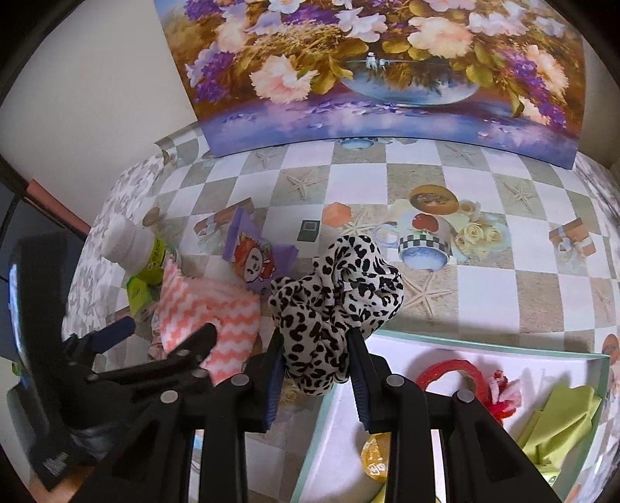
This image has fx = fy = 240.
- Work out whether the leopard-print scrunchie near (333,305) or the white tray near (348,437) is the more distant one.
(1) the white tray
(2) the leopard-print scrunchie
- (1)
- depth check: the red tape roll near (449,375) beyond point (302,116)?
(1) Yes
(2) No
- (2)
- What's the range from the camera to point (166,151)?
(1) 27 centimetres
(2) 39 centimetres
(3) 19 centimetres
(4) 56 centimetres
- (2)
